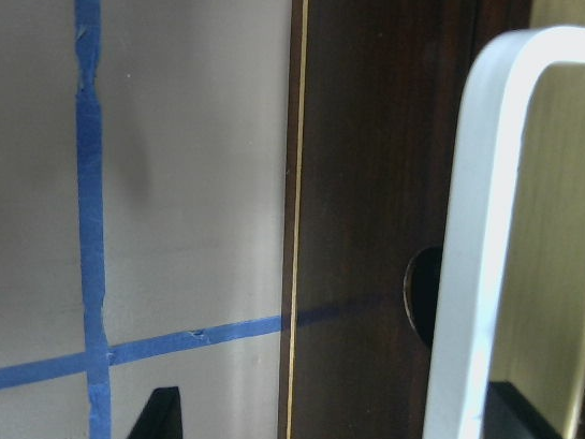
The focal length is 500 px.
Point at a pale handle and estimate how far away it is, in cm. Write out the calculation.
Location: (481, 259)
Endpoints: (424, 427), (549, 28)
Size in the image = √((549 − 424)² + (427 − 28)²) = 418 px
Actual size ≈ 10.3 cm
Depth = focal length × actual size / size in the image = 500 × 10.3 / 418 = 12.3 cm
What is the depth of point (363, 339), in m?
0.223
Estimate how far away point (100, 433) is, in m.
0.247
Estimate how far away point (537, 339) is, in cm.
13.3
